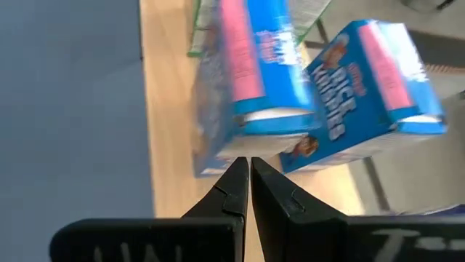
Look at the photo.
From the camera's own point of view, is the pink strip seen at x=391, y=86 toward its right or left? right
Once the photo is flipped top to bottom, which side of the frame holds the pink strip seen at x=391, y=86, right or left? right
